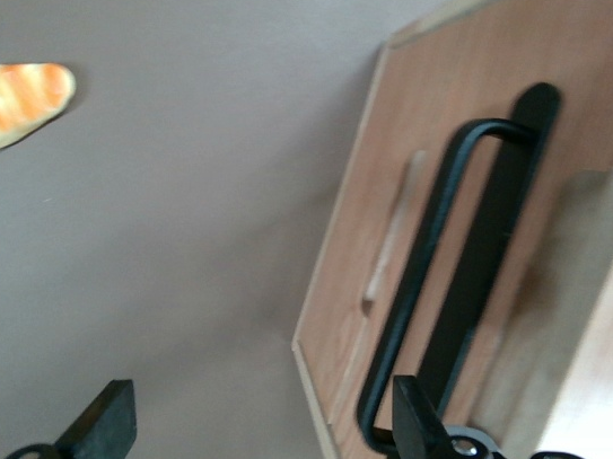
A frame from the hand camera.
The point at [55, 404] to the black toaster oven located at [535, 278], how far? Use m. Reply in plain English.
No black toaster oven in view, so I can't say.
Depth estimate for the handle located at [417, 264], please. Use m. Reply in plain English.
From the lens, the handle located at [417, 264] is about 0.196 m away.
